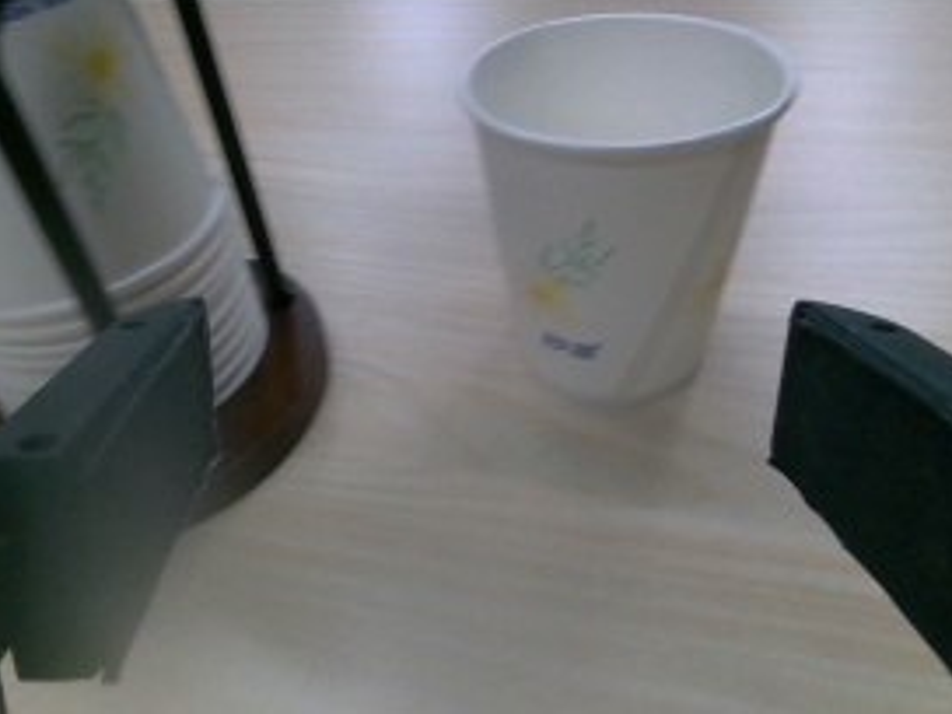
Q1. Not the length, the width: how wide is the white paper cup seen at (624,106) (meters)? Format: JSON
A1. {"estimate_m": 0.060}

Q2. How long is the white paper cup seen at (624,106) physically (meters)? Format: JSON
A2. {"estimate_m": 0.095}

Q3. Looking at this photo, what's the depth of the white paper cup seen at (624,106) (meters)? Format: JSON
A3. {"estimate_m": 0.204}

